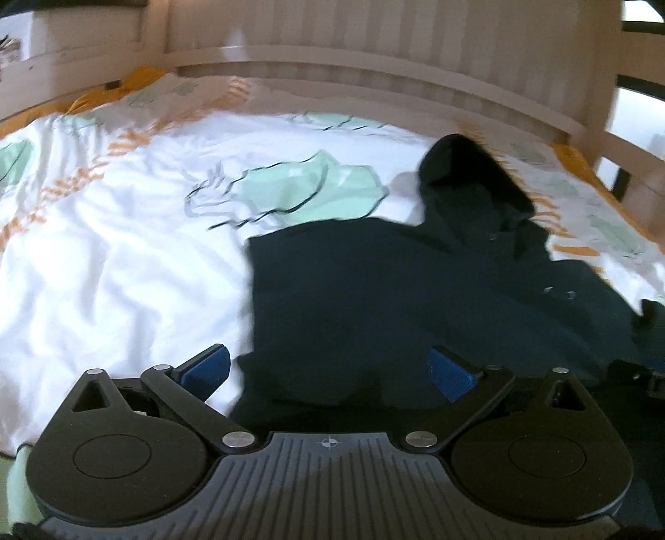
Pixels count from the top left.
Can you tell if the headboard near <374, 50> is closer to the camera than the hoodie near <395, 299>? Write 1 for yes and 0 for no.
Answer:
0
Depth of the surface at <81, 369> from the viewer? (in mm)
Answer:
141 mm
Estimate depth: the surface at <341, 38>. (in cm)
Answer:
87.6 cm
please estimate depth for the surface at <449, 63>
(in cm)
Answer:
87.1 cm
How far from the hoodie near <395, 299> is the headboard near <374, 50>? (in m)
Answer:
1.072 m
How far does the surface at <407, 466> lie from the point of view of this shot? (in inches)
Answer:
2.0 in
